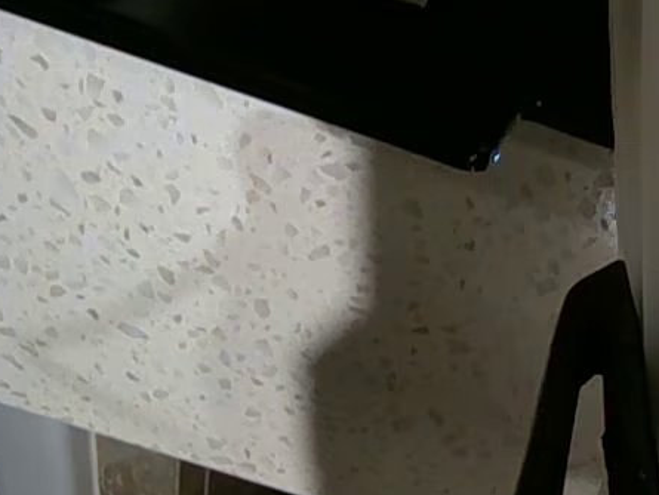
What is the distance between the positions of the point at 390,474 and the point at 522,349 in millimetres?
61

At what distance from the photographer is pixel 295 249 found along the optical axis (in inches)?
8.27

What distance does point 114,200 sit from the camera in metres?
0.219

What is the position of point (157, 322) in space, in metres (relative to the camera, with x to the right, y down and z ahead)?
(-0.038, 0.018, 0.238)

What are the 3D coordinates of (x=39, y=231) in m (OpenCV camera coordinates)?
(-0.060, -0.003, 0.232)

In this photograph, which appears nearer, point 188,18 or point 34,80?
point 188,18

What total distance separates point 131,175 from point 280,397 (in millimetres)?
64

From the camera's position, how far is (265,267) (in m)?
0.216

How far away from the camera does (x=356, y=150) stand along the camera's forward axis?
7.47 inches

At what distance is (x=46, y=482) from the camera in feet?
2.510

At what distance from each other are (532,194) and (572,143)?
14 millimetres

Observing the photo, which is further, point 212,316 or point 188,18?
point 212,316

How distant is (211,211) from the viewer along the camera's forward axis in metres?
0.211

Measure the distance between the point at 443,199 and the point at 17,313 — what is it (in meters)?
0.116

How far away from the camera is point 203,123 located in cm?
19.8

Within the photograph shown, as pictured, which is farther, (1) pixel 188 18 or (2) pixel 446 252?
(2) pixel 446 252

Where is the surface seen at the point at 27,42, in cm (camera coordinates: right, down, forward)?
(-5.3, -3.7, 20.0)

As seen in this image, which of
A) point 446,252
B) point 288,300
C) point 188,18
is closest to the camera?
point 188,18

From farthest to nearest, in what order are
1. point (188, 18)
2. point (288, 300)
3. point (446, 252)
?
point (288, 300) > point (446, 252) > point (188, 18)

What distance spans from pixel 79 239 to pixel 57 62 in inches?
1.71

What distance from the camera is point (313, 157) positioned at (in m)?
0.194

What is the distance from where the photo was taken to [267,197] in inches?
8.04

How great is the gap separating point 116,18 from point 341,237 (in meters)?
0.085
